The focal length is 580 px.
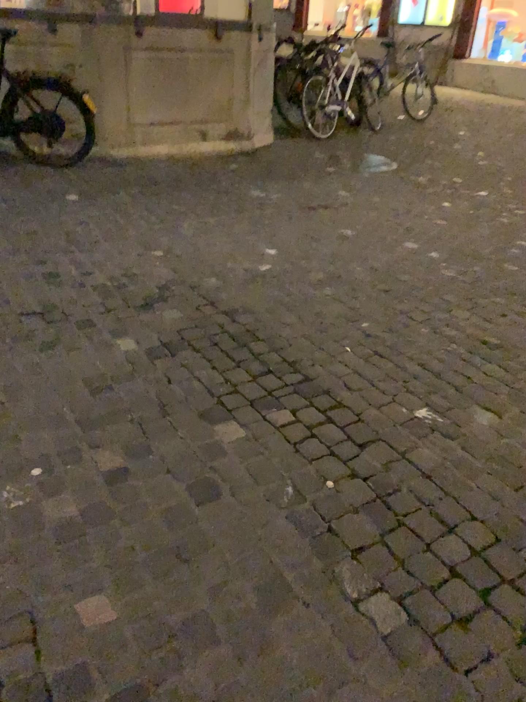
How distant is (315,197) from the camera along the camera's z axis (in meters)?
4.50

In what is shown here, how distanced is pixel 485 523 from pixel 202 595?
2.70 ft

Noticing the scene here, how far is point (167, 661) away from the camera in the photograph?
1.23 meters

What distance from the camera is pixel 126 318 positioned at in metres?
2.57

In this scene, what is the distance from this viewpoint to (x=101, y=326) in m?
2.49

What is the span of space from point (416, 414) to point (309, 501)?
0.62 m

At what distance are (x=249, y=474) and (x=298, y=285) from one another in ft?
4.81

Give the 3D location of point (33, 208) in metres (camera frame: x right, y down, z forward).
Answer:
(-1.48, -0.87, 3.76)

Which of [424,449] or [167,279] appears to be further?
[167,279]

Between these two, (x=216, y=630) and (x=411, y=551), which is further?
(x=411, y=551)

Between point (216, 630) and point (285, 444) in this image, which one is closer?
point (216, 630)

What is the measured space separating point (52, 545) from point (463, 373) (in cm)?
166

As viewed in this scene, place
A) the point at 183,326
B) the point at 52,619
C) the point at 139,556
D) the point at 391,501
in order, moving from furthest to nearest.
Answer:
the point at 183,326
the point at 391,501
the point at 139,556
the point at 52,619

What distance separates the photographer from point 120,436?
185cm

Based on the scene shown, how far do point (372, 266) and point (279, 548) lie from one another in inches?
84.1

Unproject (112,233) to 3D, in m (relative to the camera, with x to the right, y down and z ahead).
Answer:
(-0.90, -0.66, 3.49)

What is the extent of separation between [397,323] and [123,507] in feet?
5.20

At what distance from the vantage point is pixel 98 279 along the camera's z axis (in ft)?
9.54

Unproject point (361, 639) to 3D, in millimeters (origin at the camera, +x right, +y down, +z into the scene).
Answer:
(225, 667, 1313)

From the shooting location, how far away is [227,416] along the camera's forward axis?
198 centimetres

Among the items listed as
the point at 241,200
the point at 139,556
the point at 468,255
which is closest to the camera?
the point at 139,556

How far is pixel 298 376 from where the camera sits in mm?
2242

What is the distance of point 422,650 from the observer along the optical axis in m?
1.30
